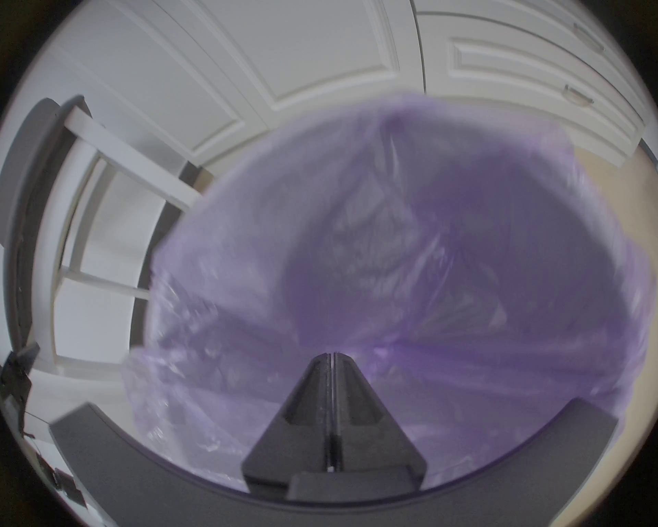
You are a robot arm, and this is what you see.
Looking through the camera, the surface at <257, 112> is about 35.6 centimeters away.
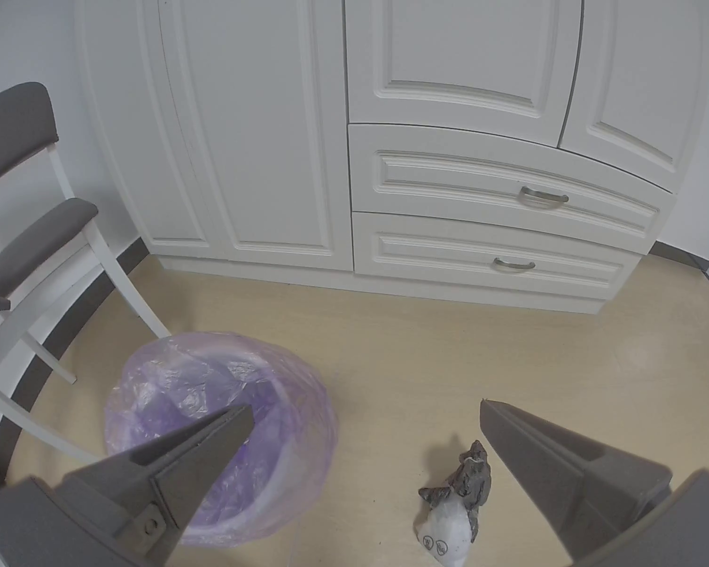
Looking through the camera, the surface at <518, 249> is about 50.0 centimeters away.
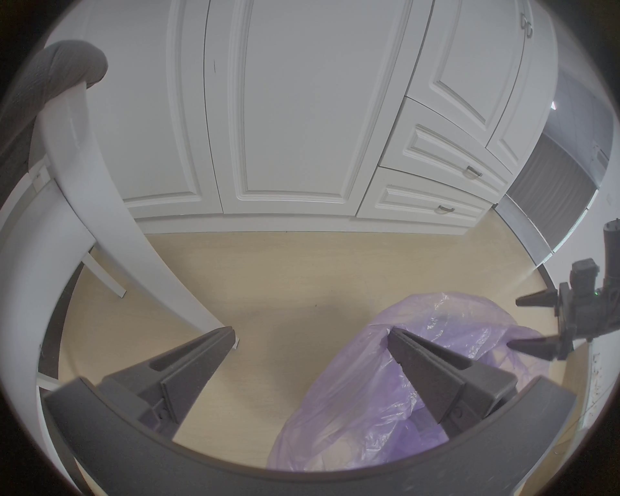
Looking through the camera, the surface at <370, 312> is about 41.9 centimeters away.
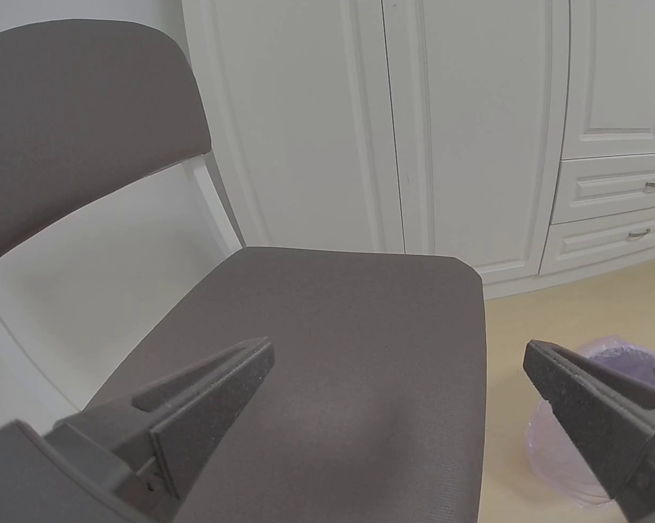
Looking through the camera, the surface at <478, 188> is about 54.7 centimeters away.
